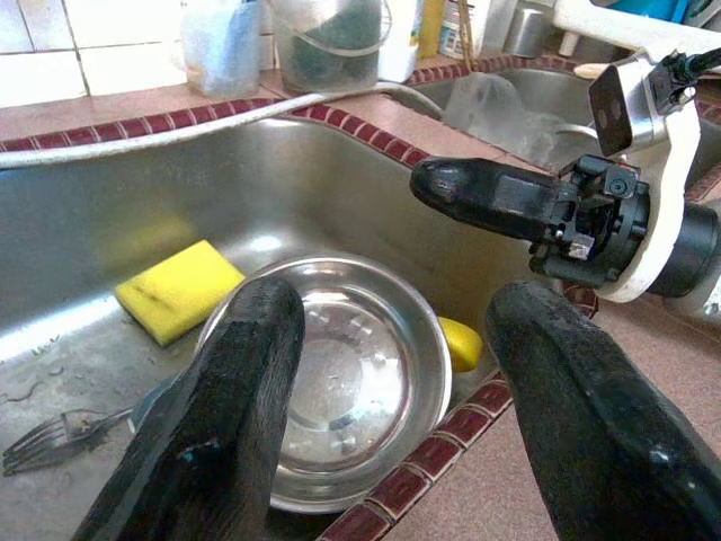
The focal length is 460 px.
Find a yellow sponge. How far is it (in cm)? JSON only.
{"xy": [171, 298], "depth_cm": 39.1}
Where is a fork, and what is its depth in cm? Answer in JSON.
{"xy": [63, 434], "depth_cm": 31.5}
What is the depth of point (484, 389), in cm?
19.7
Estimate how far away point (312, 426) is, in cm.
27.4
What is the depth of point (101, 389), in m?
0.344
